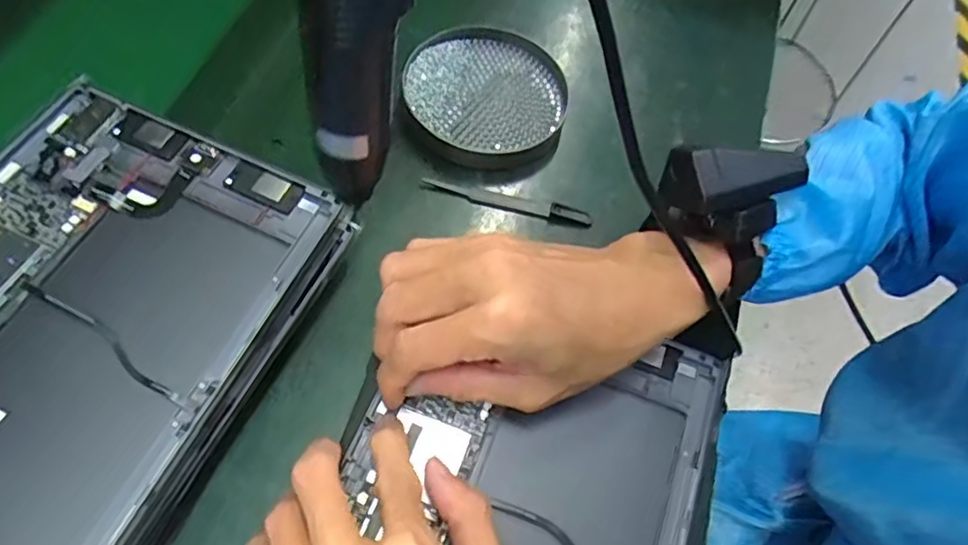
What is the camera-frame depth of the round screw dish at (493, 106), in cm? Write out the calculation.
Opposite edges: (401, 98), (568, 98)
Actual span across the line of sight ≈ 11.6 cm
Span in pixels = 568 - 401 = 167 px
Focal length ≈ 640 px
Depth = focal length * actual span / span in pixels = 640 * 11.6 / 167 = 44.5 cm
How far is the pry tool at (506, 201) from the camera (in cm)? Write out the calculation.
Opposite edges: (425, 186), (591, 219)
Actual span across the line of sight ≈ 11.1 cm
Span in pixels = sqrt((591 - 425)^2 + (219 - 186)^2) = 169 px
Depth = focal length * actual span / span in pixels = 640 * 11.1 / 169 = 42.0 cm
